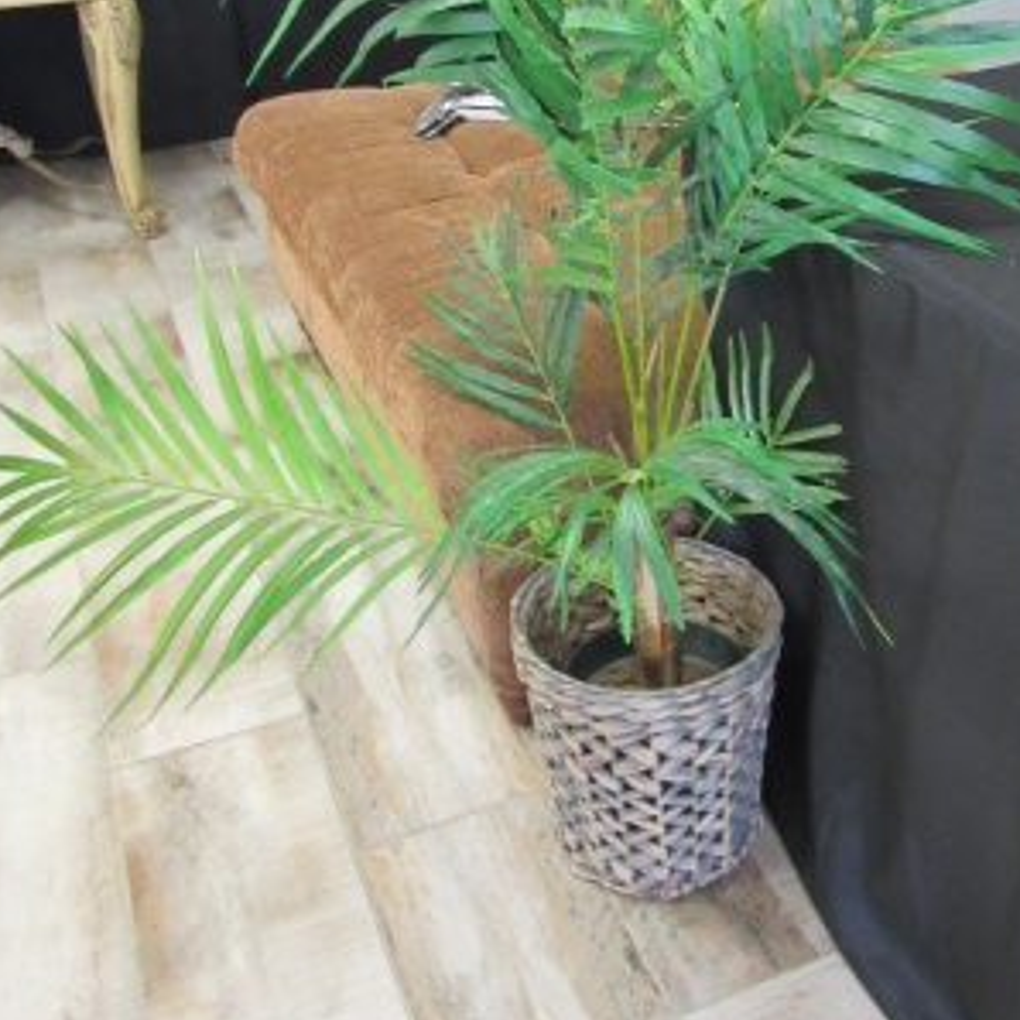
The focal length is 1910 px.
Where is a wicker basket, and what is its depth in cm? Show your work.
Pixel: (655, 741)
Edge pixels: (638, 895), (679, 542)
Apparent size = √((679 - 638)² + (895 - 542)²) = 355 px
True size ≈ 38.3 cm
Depth = focal length · true size / apparent size = 1910 · 38.3 / 355 = 206.1 cm
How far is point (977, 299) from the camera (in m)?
1.801
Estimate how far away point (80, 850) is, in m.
2.227
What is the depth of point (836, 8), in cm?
183.1
